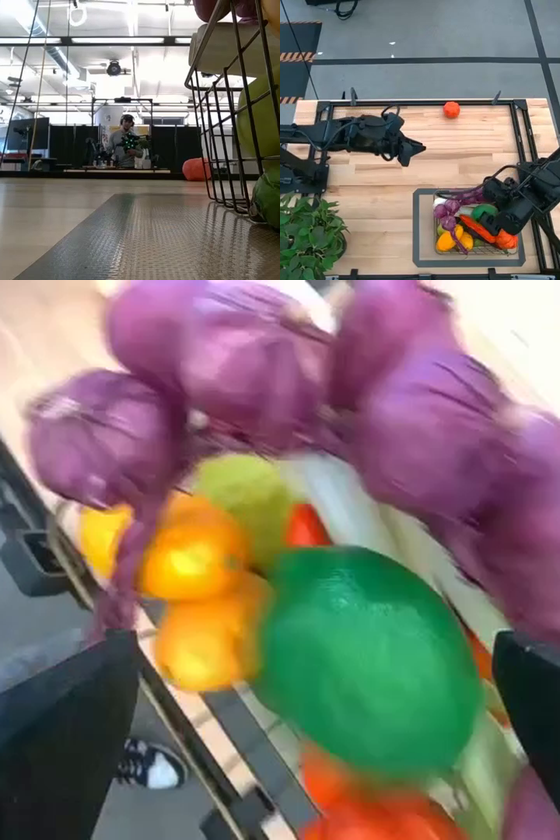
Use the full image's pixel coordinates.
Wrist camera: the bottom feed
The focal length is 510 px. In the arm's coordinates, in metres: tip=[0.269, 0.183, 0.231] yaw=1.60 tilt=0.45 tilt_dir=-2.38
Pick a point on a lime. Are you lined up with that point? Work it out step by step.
Lime: at (366, 659)
Going straight down, the gripper lands at: (364, 617)
Offset right in the image ~ 0.001 m
Offset up in the image ~ -0.013 m
Image right, in the arm's axes = (cos(yaw), sin(yaw)) = (cos(1.60), sin(1.60)) = (-0.029, 1.000)
Image up, in the arm's axes = (-sin(yaw), cos(yaw)) = (-1.000, -0.029)
Move = offset right * image right + offset up * image up = 0.001 * (-0.029, 1.000) + (-0.013) * (-1.000, -0.029) = (0.013, 0.001) m
Goal = tip + move = (0.269, 0.183) + (0.013, 0.001) = (0.282, 0.184) m
Distance to move = sqrt(0.013**2 + 0.001**2) = 0.013 m
Lined up (within 0.02 m)? 0.013 < 0.02, so yes
